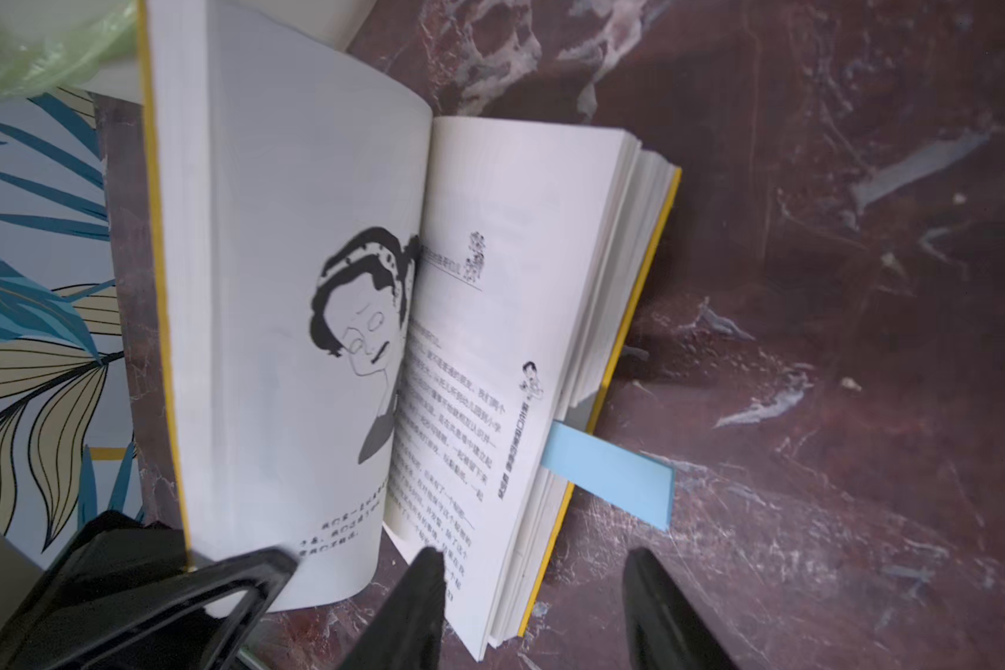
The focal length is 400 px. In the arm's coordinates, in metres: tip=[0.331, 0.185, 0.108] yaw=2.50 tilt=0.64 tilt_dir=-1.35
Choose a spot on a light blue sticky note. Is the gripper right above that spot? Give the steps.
Light blue sticky note: at (609, 474)
Going straight down, the gripper lands at: (608, 485)
Error right in the image ≈ 0.001 m
Error up in the image ≈ 0.004 m
Image right, in the arm's axes = (cos(yaw), sin(yaw)) = (cos(2.50), sin(2.50)) = (-0.801, 0.598)
Image up, in the arm's axes = (-sin(yaw), cos(yaw)) = (-0.598, -0.801)
Move = error right * image right + error up * image up = 0.001 * (-0.801, 0.598) + 0.004 * (-0.598, -0.801) = (-0.003, -0.003) m
Target = tip + move = (0.331, 0.185) + (-0.003, -0.003) = (0.328, 0.182) m
Distance to move = sqrt((-0.003)^2 + (-0.003)^2) = 0.004 m
Lined up (within 0.02 m)? 0.004 < 0.02, so yes
